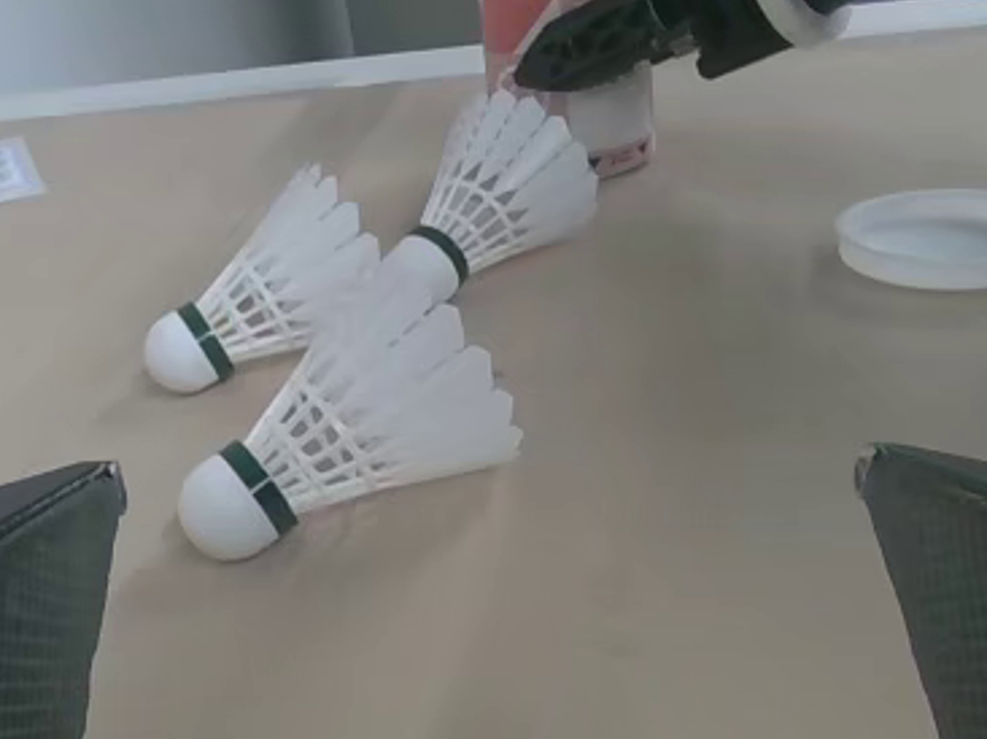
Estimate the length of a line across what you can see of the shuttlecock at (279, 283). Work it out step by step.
Actual span ≈ 8.4 cm
Endpoints: (178, 390), (354, 204)
Span in the image = √((354 − 178)² + (390 − 204)²) = 256 px
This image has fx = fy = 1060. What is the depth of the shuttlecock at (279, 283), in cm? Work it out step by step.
Distance = focal length × actual span ÷ span in the image = 1060 × 8.4 ÷ 256 = 34.8 cm
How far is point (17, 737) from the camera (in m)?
0.074
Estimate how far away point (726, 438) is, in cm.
27.5
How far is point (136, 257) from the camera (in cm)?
44.7
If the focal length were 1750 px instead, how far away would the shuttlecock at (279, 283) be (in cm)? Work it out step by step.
Distance = focal length × actual span ÷ span in the image = 1750 × 8.4 ÷ 256 = 57.4 cm
